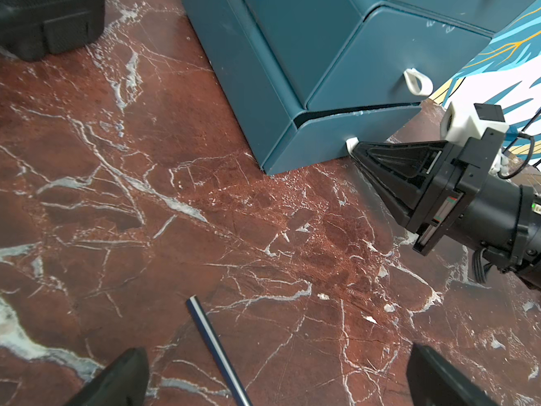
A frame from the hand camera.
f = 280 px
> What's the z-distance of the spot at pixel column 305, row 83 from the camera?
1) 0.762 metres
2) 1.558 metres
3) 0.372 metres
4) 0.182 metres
4) 0.182 metres
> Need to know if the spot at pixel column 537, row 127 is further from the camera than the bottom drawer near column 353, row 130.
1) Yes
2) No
1) Yes
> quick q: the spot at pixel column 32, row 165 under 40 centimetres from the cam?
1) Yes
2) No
1) Yes
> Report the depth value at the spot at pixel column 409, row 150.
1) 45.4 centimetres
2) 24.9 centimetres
2) 24.9 centimetres
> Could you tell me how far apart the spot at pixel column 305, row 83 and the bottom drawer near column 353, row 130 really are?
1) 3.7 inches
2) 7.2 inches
1) 3.7 inches
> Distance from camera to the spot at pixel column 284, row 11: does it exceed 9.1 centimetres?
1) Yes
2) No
1) Yes
